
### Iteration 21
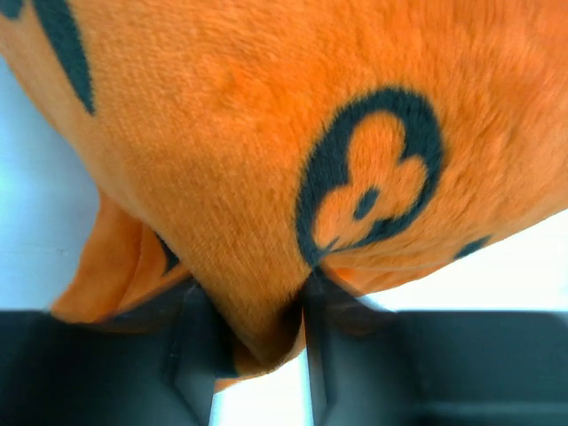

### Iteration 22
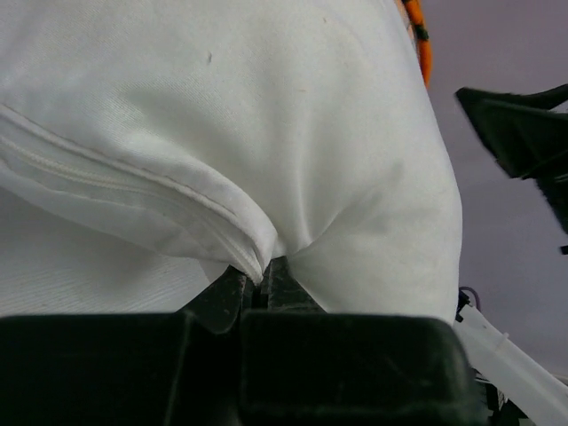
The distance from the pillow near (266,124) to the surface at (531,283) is 782 millimeters.
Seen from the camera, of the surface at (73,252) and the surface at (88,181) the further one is the surface at (73,252).
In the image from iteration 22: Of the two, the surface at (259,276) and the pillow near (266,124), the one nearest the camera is the surface at (259,276).
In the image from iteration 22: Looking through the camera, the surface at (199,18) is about 124 millimeters away.
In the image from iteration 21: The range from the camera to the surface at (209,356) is 109 millimeters.
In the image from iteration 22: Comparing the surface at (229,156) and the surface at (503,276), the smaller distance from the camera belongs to the surface at (229,156).
